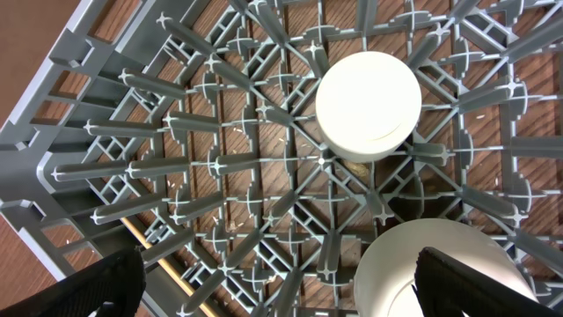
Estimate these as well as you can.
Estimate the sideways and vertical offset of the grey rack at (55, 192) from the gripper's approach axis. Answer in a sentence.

Shift 232 mm to the left and 83 mm down.

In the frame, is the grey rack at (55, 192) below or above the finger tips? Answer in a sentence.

The grey rack at (55, 192) appears above the finger tips in the frame.

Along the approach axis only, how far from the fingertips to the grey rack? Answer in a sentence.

That'd be 178 mm.

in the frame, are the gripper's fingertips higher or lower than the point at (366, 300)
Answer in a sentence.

In the frame, the gripper's fingertips appear higher than the point at (366, 300).

